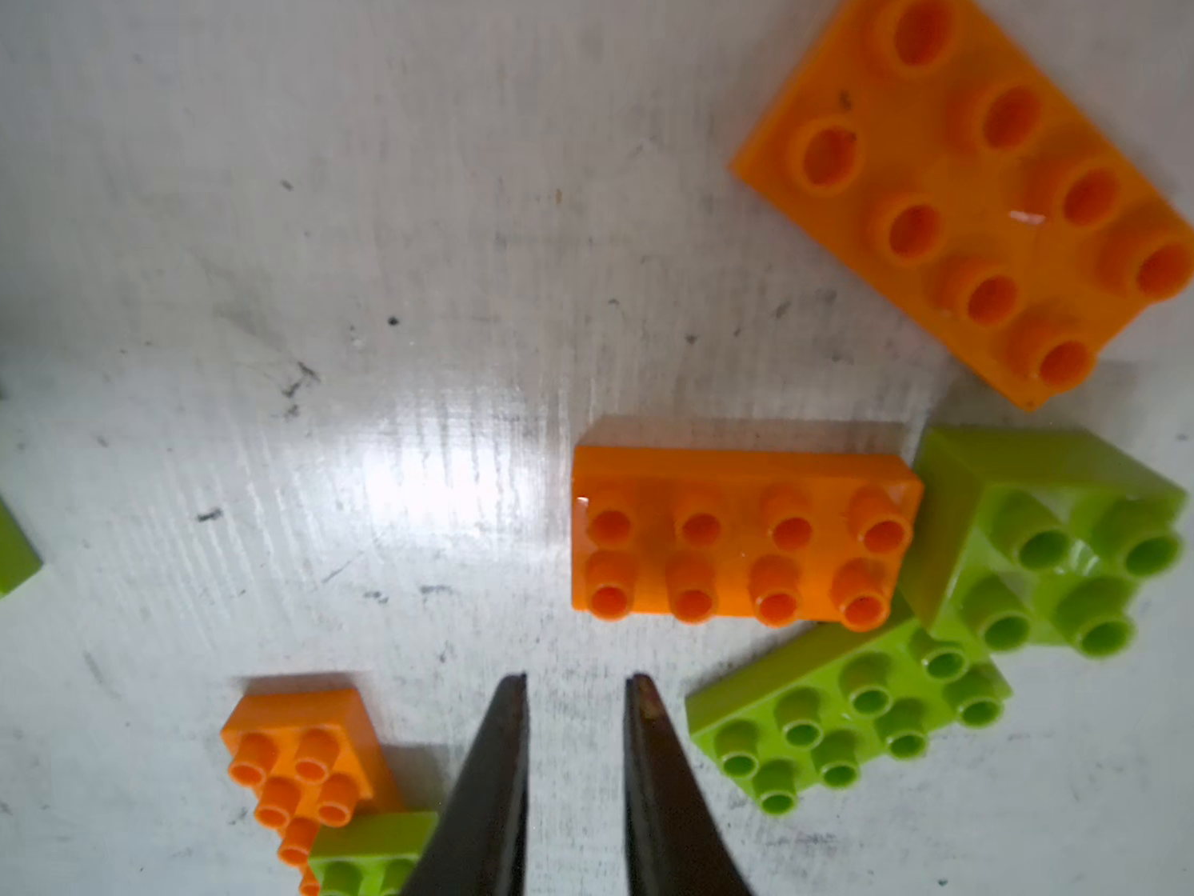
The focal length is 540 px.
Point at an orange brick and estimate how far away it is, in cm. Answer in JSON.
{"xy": [923, 150], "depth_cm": 7.7}
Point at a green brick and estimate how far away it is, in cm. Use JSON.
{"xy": [1045, 524], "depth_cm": 8.4}
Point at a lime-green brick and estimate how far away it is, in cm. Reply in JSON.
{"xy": [363, 861], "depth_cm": 13.5}
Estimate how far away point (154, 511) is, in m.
0.121
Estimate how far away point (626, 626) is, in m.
0.132
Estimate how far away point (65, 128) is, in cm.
9.2
